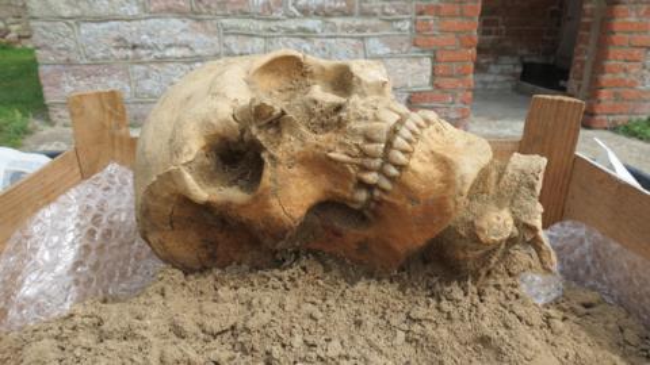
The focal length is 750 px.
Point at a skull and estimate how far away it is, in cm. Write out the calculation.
Position in the image: (295, 164)
Endpoints: (136, 164), (485, 164)
Apparent size = 485 - 136 = 349 px
Real size: about 20.3 cm
Depth = focal length * real size / apparent size = 750 * 20.3 / 349 = 43.6 cm
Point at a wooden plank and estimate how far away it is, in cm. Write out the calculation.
Position in the image: (553, 146)
Endpoints: (550, 225), (553, 96)
Apparent size = sqrt((553 - 550)^2 + (225 - 96)^2) = 129 px
Real size: about 9.7 cm
Depth = focal length * real size / apparent size = 750 * 9.7 / 129 = 56.4 cm
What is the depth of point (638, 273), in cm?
48.8
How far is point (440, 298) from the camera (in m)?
0.440
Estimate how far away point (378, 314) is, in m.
0.435
